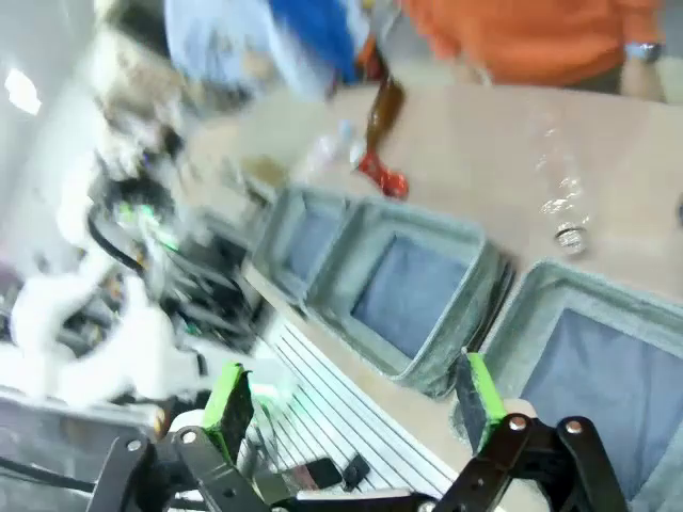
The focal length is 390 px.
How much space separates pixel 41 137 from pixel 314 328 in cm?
510.7

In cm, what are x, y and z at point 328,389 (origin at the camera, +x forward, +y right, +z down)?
(87.4, -3.3, 29.5)

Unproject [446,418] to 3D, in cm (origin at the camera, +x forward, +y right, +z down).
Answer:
(49.6, 14.5, 21.5)

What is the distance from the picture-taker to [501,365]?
0.445 m

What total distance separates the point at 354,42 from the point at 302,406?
1.024 meters

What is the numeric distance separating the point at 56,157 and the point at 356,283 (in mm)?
5161

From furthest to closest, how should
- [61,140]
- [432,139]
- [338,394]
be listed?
[61,140] → [338,394] → [432,139]

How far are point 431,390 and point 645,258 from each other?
1.090 feet

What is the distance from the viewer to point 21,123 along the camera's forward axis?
290.2 cm

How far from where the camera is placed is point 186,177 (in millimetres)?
2610

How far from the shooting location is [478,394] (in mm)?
115

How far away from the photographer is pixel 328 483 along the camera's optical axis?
65.4 centimetres

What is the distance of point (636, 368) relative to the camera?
0.329 metres

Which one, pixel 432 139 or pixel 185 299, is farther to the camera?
pixel 185 299

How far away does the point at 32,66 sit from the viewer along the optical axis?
2433mm

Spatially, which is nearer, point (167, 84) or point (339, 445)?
point (339, 445)

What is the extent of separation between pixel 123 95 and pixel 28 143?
4.726 feet

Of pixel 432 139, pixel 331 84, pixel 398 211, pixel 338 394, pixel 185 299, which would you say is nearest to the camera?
pixel 398 211

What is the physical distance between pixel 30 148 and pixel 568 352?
5318mm

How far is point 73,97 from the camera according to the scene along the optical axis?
380.3cm

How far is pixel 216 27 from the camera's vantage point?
955 millimetres

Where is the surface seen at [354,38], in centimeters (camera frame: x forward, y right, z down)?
(101.5, 3.8, -66.4)
